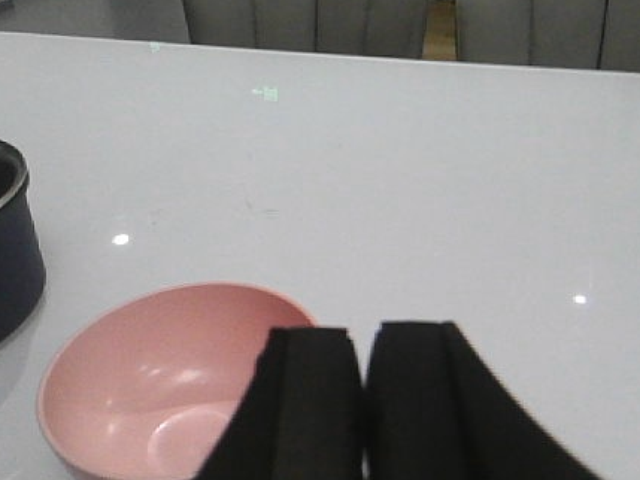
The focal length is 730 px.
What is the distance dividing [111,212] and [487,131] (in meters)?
0.361

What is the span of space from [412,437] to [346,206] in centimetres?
51.5

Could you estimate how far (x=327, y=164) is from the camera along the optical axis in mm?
669

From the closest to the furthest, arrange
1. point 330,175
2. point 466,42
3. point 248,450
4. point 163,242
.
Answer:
1. point 248,450
2. point 163,242
3. point 330,175
4. point 466,42

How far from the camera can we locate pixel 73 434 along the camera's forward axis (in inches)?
14.21

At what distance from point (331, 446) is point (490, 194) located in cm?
54.3

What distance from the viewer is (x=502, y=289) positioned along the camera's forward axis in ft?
1.633

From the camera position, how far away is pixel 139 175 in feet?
2.192

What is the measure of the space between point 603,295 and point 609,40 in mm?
879

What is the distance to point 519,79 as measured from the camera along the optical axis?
0.831 m

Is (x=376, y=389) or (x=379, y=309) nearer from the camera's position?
(x=376, y=389)

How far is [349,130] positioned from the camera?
731 millimetres

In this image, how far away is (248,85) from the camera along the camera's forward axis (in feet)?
2.808

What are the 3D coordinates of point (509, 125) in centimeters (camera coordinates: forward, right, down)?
(72.4, 19.0, -11.4)

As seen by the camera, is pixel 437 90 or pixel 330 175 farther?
pixel 437 90

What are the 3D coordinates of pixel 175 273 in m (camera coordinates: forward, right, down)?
(0.531, -0.103, 0.023)

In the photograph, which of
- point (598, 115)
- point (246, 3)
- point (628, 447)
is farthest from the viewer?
point (246, 3)

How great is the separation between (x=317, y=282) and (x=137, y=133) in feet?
1.081

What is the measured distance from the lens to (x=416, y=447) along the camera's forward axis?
0.295ft

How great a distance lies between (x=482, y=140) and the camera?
0.697 m

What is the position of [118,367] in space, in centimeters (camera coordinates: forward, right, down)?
(39.8, -10.5, 6.6)

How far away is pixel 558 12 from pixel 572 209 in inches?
30.01
